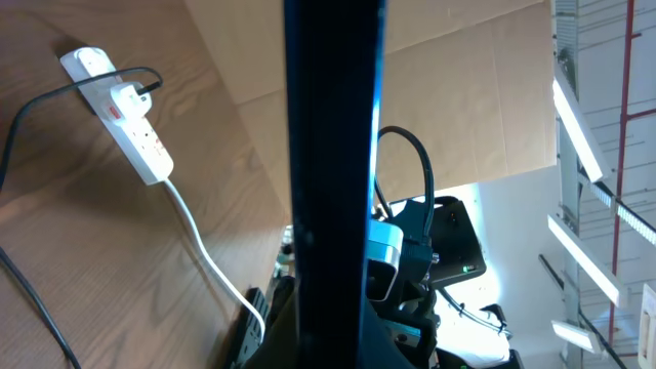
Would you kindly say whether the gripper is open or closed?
It can't be told from this view.
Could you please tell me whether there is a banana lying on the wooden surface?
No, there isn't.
Which of the spot at (544, 67) and the socket strip at (148, 152) is at the front, depth-wise?
Of the spot at (544, 67) and the socket strip at (148, 152), the camera is closer to the socket strip at (148, 152).
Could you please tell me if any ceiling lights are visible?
Yes, there are long white lights overhead on the right.
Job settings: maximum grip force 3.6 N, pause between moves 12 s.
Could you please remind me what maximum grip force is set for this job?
3.6 N
